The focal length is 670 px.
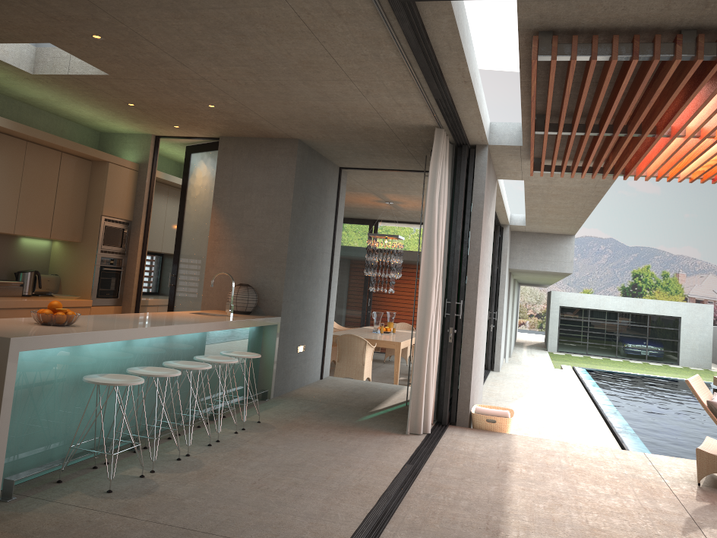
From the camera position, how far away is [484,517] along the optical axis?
4.34 m

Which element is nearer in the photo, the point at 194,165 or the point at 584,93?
the point at 584,93

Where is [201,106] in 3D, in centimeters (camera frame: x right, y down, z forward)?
(-155, -160, 652)

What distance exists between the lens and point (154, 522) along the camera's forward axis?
368 cm

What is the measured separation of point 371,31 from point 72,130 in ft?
16.6

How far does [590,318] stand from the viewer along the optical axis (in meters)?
31.1

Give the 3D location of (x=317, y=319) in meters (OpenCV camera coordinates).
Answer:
(-0.55, 0.66, 8.95)

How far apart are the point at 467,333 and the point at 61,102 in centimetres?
487

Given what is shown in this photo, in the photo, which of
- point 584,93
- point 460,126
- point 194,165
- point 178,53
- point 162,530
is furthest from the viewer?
point 194,165

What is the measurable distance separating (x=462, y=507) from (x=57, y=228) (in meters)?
5.16

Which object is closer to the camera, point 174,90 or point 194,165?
point 174,90

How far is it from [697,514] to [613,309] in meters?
27.5

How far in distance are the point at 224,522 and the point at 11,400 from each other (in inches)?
52.5

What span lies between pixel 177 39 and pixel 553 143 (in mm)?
3952

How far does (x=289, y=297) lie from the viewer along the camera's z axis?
7.85m

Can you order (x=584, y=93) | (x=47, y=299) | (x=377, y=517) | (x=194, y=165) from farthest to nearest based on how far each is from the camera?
(x=194, y=165), (x=47, y=299), (x=584, y=93), (x=377, y=517)

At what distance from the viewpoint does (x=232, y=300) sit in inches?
273

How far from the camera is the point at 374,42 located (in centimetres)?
435

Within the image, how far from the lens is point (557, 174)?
8512 mm

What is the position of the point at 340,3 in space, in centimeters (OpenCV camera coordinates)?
(-10, -153, 376)

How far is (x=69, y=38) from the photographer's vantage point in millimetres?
4777

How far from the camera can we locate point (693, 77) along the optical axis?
4261 mm

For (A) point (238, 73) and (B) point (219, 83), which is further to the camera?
(B) point (219, 83)
